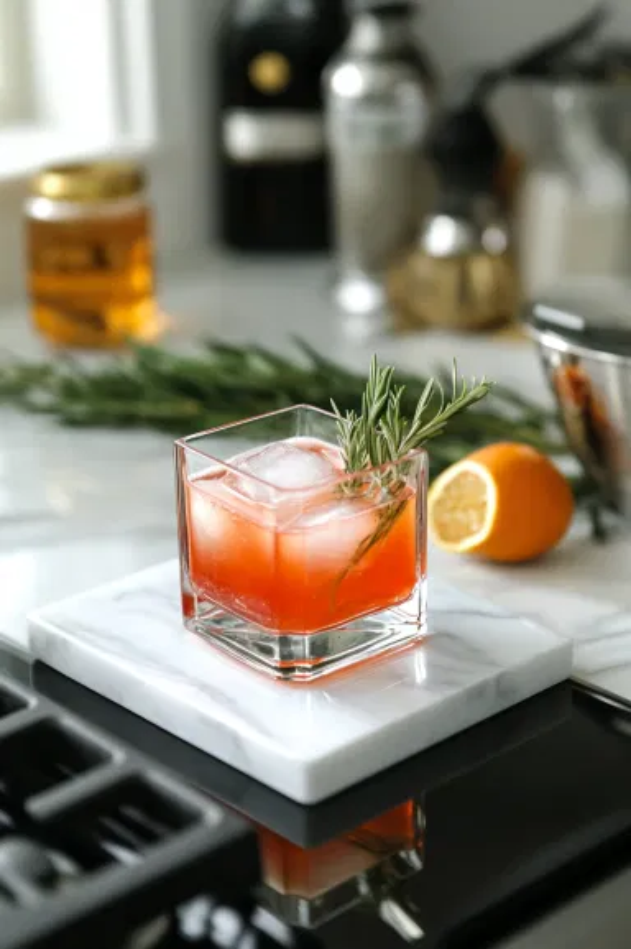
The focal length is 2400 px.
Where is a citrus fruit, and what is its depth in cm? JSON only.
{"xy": [500, 504], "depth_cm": 107.1}
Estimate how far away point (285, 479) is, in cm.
95.8
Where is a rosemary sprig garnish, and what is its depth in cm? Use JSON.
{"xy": [395, 438], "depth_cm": 97.1}
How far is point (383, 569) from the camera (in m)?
0.97
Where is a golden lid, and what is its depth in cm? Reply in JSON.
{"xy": [89, 181], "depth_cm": 138.4}
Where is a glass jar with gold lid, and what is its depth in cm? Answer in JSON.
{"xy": [91, 255], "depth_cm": 141.3}
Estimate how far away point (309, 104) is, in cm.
157.0
